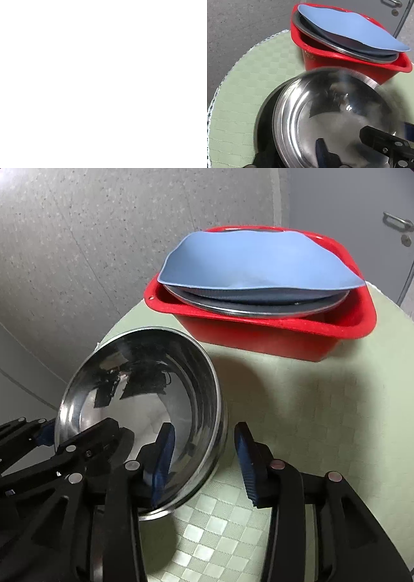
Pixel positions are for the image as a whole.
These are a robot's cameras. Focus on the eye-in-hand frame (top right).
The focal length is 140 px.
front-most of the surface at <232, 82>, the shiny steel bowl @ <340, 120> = shiny steel bowl @ <340, 120>
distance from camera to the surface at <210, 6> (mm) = 580
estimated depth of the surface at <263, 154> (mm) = 85
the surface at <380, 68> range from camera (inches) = 8.9
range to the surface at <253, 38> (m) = 1.018
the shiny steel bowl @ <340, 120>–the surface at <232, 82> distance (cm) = 19.1
